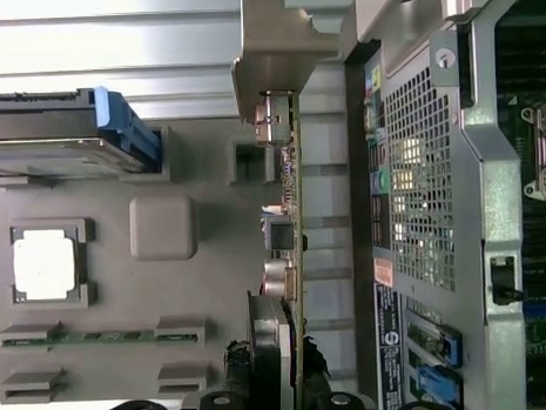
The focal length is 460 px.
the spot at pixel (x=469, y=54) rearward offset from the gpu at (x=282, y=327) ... 0.08 meters
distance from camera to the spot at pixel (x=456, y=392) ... 0.21 meters
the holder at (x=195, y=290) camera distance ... 0.34 meters
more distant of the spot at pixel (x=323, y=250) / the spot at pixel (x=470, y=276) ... the spot at pixel (x=323, y=250)
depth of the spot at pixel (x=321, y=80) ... 0.36 meters
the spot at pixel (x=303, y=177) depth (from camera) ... 0.36 meters
